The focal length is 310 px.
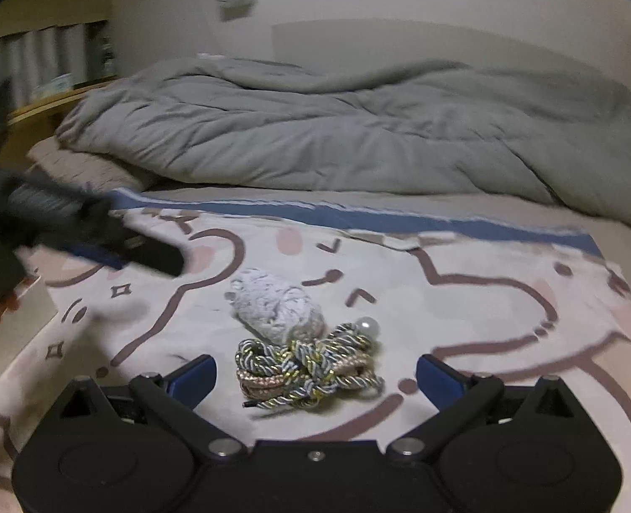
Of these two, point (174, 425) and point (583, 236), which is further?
point (583, 236)

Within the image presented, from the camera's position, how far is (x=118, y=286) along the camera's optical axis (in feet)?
0.955

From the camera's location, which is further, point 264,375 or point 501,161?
point 501,161

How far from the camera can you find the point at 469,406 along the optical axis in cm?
6.7

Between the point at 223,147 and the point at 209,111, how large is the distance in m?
0.149

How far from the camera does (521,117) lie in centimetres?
46.7

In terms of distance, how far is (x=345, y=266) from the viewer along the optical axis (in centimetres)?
29.6

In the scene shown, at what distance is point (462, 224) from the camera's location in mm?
364

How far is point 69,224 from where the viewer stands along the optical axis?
94 millimetres

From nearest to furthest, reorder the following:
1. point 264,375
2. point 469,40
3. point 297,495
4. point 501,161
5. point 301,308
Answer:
point 297,495 < point 264,375 < point 301,308 < point 501,161 < point 469,40

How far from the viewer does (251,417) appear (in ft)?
0.564

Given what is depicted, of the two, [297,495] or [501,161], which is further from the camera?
[501,161]

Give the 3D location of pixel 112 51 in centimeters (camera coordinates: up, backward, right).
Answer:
(93.4, -94.2, -89.3)

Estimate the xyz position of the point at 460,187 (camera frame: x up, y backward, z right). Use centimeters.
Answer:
(11.9, -47.3, 23.8)

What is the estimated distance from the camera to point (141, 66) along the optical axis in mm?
1028

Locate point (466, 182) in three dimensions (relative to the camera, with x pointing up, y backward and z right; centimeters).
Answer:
(12.8, -47.2, 25.1)

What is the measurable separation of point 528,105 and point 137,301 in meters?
0.847

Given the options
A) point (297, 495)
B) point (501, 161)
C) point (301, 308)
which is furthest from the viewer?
point (501, 161)

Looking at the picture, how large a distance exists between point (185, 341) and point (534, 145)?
589 mm

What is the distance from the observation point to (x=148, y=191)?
2.136 ft

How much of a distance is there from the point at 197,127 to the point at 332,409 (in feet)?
1.926

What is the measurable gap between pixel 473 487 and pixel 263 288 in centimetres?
20.2

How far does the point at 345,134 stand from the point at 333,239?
10.91 inches
